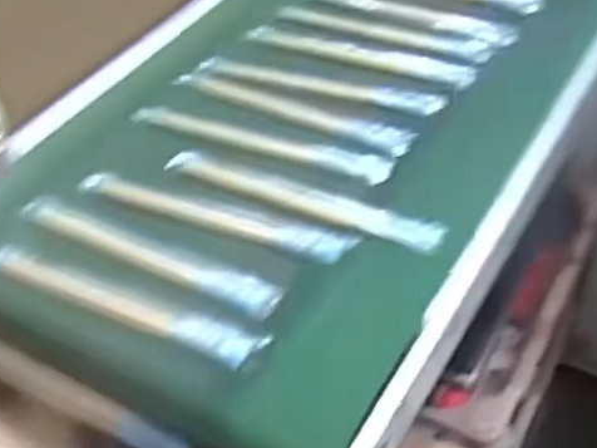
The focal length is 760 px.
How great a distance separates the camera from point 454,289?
51.2 cm

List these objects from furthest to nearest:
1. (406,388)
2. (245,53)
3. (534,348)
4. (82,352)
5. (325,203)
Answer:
(245,53)
(534,348)
(325,203)
(82,352)
(406,388)

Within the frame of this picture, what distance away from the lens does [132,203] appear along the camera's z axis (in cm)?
59.6

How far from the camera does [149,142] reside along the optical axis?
647 mm

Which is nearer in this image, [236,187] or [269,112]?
[236,187]

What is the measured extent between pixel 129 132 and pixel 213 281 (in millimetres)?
195

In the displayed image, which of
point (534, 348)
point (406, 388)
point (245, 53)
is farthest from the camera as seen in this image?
point (245, 53)

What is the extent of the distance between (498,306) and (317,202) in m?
0.172

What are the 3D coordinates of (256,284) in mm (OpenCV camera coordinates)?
(-29, 41, 522)

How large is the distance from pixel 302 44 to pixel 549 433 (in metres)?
0.722

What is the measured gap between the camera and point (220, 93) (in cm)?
68.8

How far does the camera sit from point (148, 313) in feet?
1.707

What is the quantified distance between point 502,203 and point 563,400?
65.9 cm

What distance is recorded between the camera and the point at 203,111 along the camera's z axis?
2.212 ft

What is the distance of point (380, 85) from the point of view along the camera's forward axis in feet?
2.232

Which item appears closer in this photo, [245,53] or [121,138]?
[121,138]

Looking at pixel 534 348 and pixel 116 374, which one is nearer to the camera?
pixel 116 374

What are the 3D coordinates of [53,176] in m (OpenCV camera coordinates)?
(-0.200, -0.039, 0.620)

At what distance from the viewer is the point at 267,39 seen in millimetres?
746

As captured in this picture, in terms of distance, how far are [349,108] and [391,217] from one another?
15.0 centimetres

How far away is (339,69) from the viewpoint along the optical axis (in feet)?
2.317

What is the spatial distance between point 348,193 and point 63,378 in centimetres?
24.4

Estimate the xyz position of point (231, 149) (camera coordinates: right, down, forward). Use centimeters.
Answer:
(-5.6, -6.1, 63.4)
